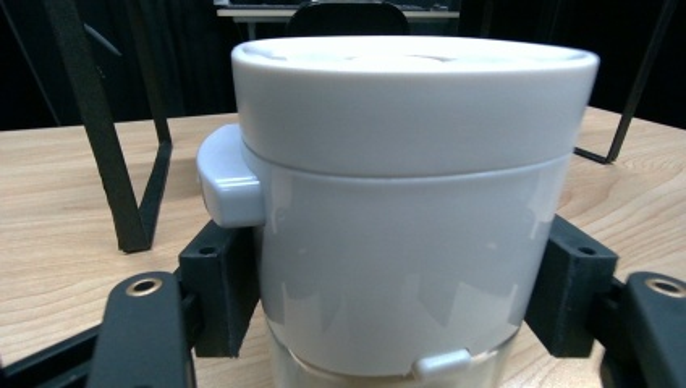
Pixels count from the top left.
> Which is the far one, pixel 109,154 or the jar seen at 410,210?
It would be pixel 109,154.
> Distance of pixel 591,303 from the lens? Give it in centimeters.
7.1cm or so.
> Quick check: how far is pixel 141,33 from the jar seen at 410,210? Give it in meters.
Close to 0.431m.
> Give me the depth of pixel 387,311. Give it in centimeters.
I'd say 6.2cm.
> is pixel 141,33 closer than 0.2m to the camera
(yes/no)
no
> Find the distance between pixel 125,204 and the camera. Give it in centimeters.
Maybe 23.1cm.
